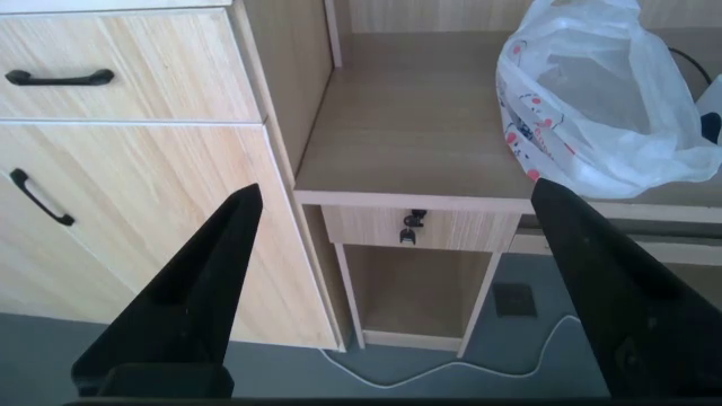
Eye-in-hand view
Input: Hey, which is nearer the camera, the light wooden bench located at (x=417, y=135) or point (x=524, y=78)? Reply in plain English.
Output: Should be point (x=524, y=78).
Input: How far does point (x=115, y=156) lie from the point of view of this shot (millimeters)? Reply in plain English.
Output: About 465 mm from the camera.
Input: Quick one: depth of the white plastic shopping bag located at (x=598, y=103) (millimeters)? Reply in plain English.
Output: I'd say 522 mm.
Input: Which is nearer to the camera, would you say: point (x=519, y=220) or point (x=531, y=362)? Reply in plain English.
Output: Looks like point (x=519, y=220).
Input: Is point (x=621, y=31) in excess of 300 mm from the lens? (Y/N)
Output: Y.
